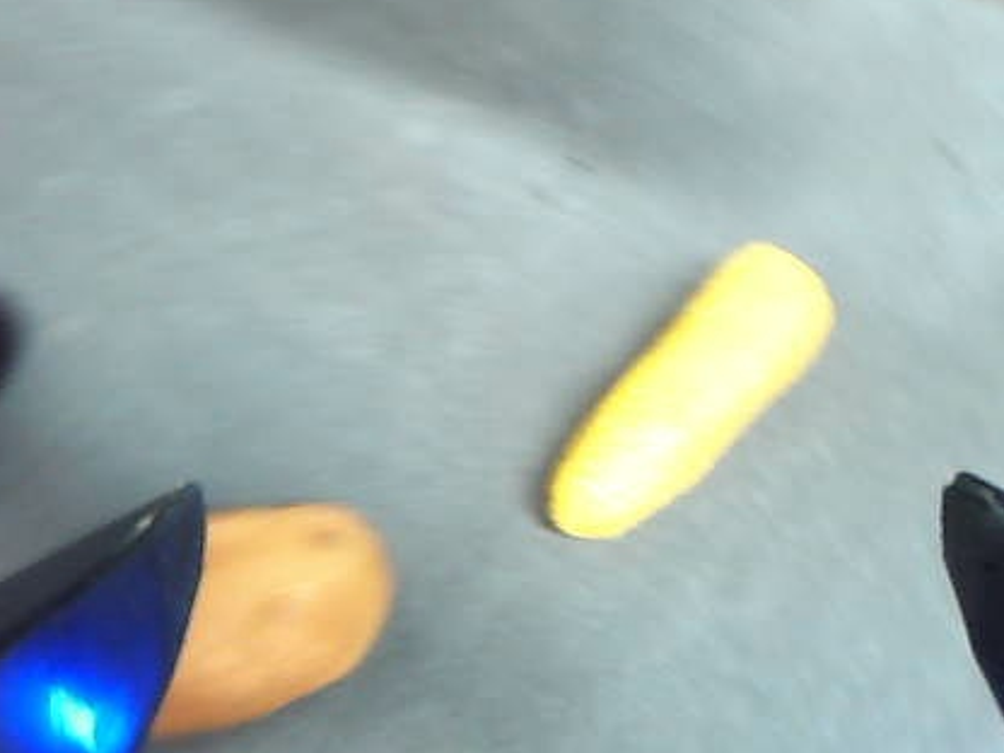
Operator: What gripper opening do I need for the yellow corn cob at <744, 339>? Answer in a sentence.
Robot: The span of the yellow corn cob at <744, 339> from edge to edge is 4.3cm.
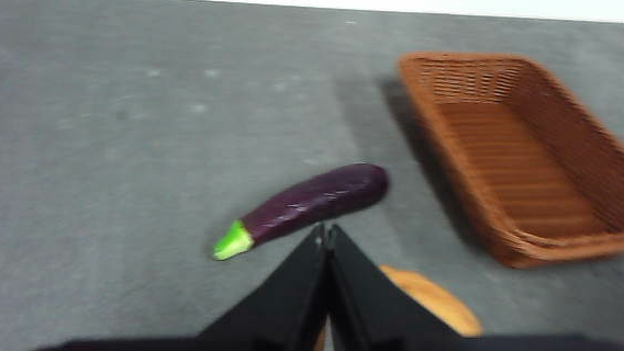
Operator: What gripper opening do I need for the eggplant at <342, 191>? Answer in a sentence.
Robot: The span of the eggplant at <342, 191> from edge to edge is 3.4cm.
